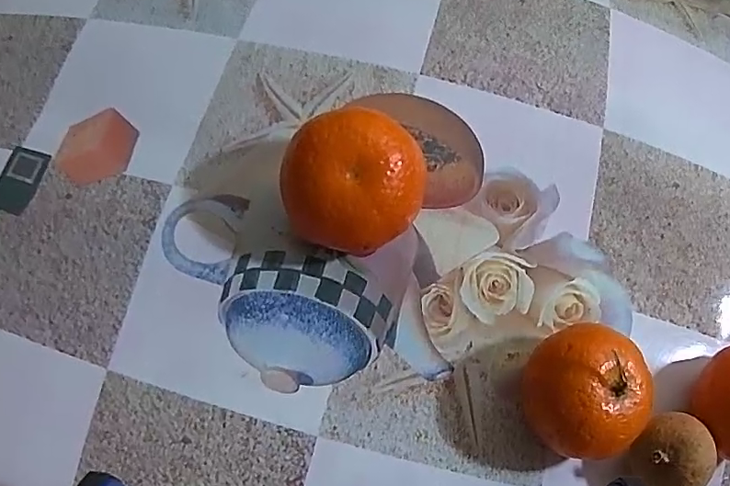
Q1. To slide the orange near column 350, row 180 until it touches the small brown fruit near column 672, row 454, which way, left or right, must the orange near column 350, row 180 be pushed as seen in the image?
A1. right

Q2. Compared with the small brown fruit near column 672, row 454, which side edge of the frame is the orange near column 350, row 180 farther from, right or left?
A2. right

